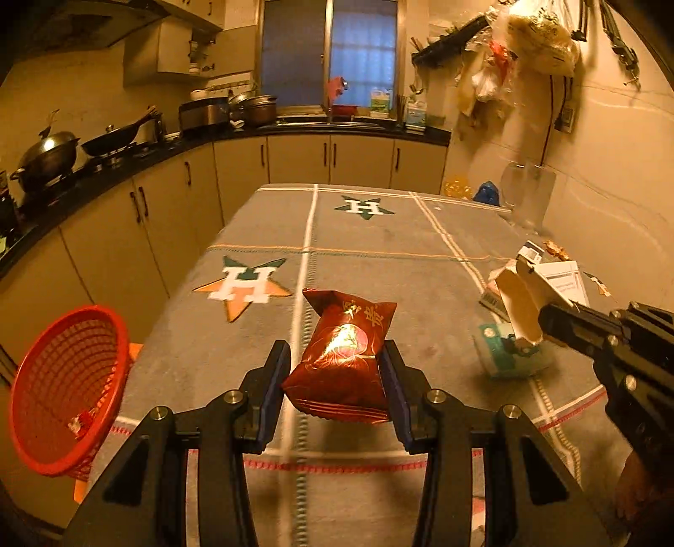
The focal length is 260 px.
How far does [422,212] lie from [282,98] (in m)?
1.836

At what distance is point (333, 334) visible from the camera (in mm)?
104

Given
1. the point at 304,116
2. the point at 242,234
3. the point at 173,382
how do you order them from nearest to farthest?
1. the point at 173,382
2. the point at 242,234
3. the point at 304,116

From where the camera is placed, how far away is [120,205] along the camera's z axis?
64.9cm

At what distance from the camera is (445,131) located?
1.289 metres

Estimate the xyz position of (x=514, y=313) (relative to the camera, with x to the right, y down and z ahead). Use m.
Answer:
(0.106, 0.020, 0.126)

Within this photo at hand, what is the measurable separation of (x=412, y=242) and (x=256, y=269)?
21.2 centimetres

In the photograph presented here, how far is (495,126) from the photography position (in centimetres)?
78.8

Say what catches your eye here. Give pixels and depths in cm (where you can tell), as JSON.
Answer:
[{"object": "red basket", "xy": [63, 391]}, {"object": "red snack packet", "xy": [343, 362], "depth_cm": 9.6}]

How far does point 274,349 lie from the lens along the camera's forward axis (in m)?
0.109

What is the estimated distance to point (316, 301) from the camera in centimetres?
13.2

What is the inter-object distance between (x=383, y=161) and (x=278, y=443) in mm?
1495

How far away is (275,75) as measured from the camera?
1.504 metres

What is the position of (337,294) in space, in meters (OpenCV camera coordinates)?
(0.001, 0.007, 0.119)

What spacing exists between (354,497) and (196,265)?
28.0cm

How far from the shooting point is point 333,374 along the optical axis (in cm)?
9.5

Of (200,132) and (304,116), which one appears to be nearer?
(200,132)

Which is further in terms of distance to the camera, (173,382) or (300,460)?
(173,382)
